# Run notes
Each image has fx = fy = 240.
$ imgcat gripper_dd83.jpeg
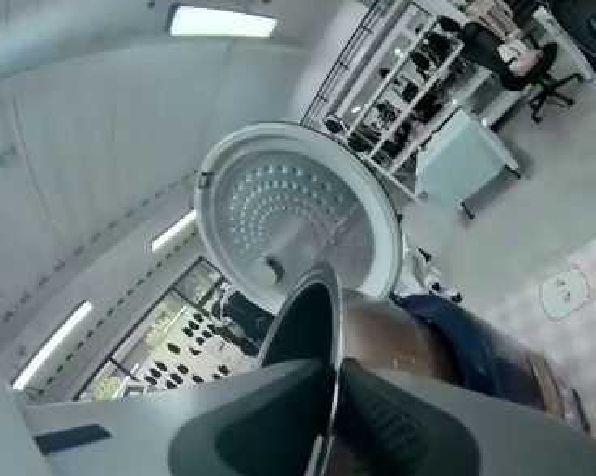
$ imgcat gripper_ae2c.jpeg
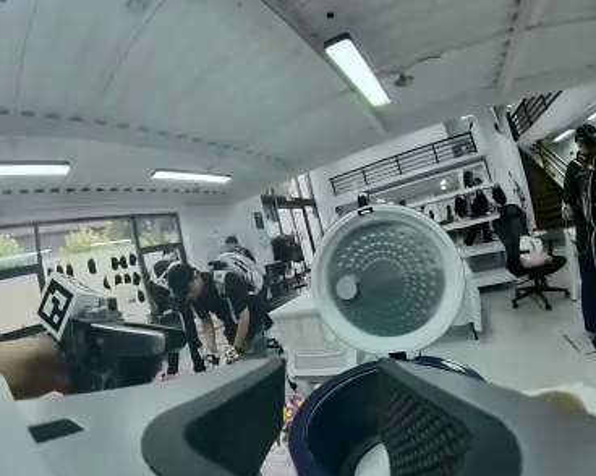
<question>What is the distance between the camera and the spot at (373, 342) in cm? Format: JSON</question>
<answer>{"result_cm": 41}</answer>
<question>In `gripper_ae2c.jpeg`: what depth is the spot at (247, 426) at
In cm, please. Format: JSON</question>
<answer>{"result_cm": 7}</answer>
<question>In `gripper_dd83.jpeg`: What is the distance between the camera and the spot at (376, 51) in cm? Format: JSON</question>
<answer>{"result_cm": 261}</answer>
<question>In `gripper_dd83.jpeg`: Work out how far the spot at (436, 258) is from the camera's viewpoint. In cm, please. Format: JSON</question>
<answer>{"result_cm": 196}</answer>
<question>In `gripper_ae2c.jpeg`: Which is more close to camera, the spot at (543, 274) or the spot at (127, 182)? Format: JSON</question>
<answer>{"result": "spot at (543, 274)"}</answer>
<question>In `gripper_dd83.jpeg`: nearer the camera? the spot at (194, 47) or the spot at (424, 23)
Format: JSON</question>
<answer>{"result": "spot at (194, 47)"}</answer>
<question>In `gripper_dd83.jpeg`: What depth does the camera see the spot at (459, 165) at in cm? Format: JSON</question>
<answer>{"result_cm": 162}</answer>
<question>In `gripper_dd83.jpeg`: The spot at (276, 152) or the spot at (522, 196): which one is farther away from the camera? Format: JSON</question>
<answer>{"result": "spot at (522, 196)"}</answer>
